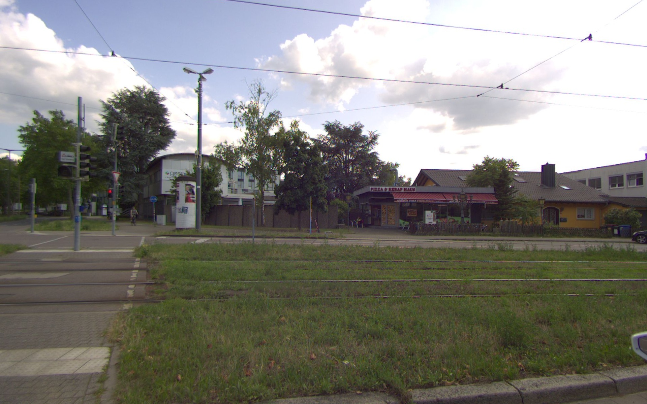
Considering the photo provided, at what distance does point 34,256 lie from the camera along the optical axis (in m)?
9.65

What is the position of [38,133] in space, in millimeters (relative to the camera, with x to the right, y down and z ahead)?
(-33089, -7841, 38139)

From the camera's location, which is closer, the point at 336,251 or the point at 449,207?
the point at 336,251

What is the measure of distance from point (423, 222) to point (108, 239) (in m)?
21.6

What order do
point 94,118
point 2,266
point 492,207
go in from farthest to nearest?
point 94,118
point 492,207
point 2,266

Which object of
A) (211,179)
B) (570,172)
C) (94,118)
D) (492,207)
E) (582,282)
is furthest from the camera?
(570,172)

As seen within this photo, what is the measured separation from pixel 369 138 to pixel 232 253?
52.8 metres

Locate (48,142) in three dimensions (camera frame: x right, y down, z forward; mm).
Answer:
(-32386, -6881, 38660)

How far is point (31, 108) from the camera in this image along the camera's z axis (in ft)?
120

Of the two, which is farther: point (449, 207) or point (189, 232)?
point (449, 207)

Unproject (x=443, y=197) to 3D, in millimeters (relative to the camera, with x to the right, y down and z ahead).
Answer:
(10656, -648, 30114)

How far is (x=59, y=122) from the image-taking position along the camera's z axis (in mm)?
39149

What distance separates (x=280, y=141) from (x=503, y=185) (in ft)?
69.1

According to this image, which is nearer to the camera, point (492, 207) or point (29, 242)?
point (29, 242)

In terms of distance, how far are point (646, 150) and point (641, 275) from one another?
45.2m

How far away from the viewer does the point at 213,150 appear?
99.6ft

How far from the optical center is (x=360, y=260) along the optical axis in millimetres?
10062

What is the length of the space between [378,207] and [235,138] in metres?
15.9

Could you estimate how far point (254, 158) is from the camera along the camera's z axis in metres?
30.9

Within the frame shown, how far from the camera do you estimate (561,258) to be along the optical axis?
1116cm

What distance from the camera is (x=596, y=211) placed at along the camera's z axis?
36.6m

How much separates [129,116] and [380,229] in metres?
35.2

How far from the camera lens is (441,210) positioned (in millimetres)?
38968
